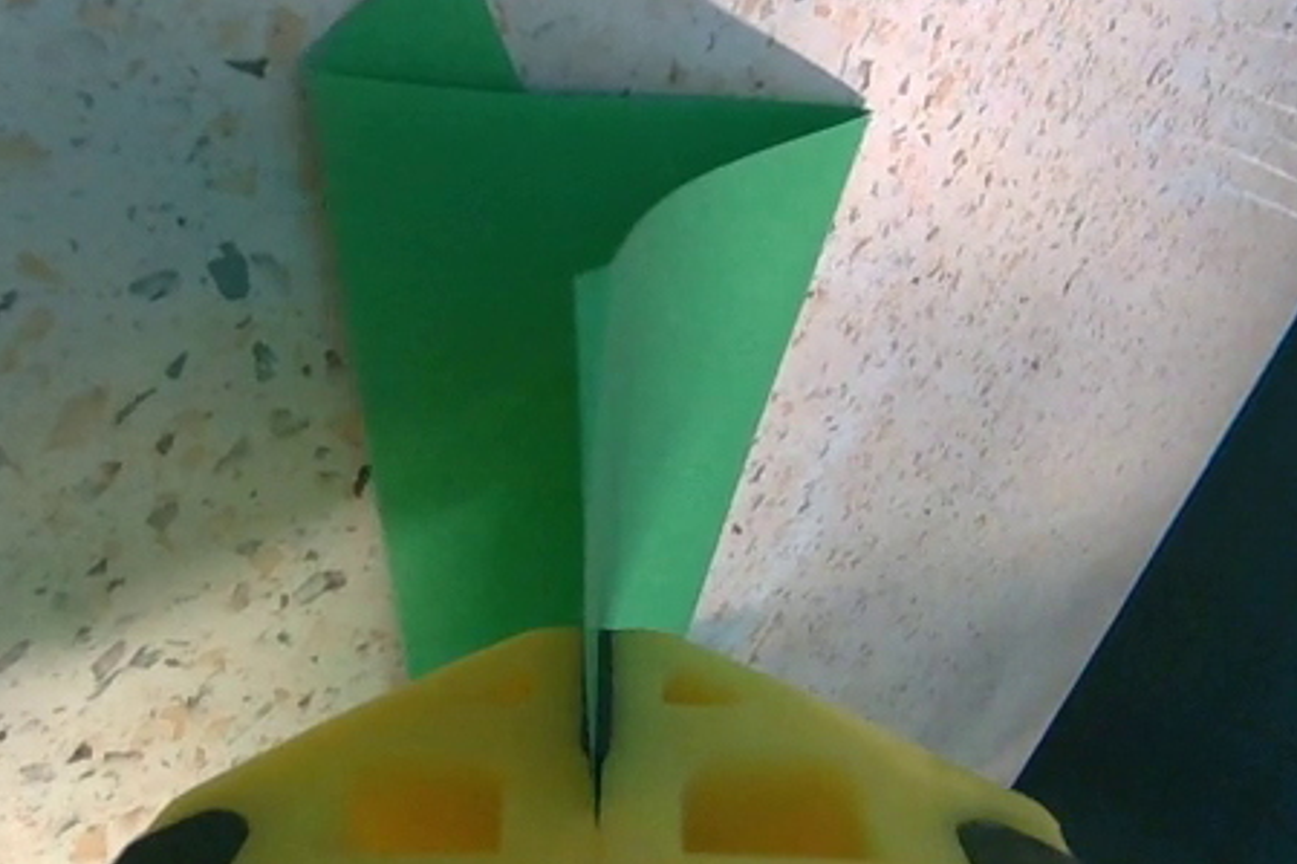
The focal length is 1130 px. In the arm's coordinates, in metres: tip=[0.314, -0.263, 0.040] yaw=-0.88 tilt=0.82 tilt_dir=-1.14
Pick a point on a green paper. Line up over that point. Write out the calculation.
Green paper: at (573, 267)
Where the gripper would land: (396, 513)
Error right in the picture ~ 0.023 m
Error up in the picture ~ 0.019 m
Picture right, in the arm's axes = (cos(yaw), sin(yaw)) = (cos(-0.88), sin(-0.88)) = (0.637, -0.771)
Picture up, in the arm's axes = (-sin(yaw), cos(yaw)) = (0.771, 0.637)
Move = error right * picture right + error up * picture up = 0.023 * (0.637, -0.771) + 0.019 * (0.771, 0.637) = (0.029, -0.006) m
Goal = tip + move = (0.314, -0.263) + (0.029, -0.006) = (0.343, -0.269) m
Length of the move = sqrt(0.029**2 + (-0.006)**2) = 0.030 m
Lined up already (within 0.02 m)? 0.030 >= 0.02, so no
